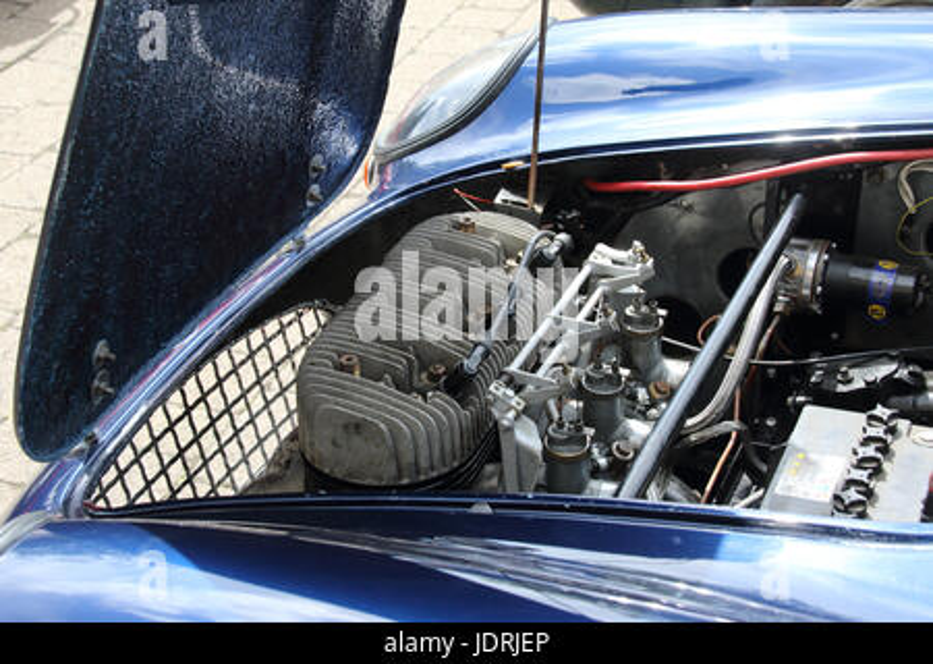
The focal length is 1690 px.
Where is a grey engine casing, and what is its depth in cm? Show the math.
Pixel: (394, 370)
Endpoints: (343, 480), (494, 214)
Apparent size = √((494 - 343)² + (480 - 214)²) = 306 px
Real size ≈ 32.5 cm
Distance from the camera = focal length × real size / apparent size = 1690 × 32.5 / 306 = 179.5 cm
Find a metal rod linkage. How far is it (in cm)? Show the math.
Pixel: (710, 355)
Endpoints: (627, 496), (801, 196)
Apparent size = √((801 - 627)² + (496 - 196)²) = 347 px
Real size ≈ 36.9 cm
Distance from the camera = focal length × real size / apparent size = 1690 × 36.9 / 347 = 179.7 cm
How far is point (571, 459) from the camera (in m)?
1.76
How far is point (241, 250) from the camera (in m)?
1.80
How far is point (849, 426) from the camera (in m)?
1.86
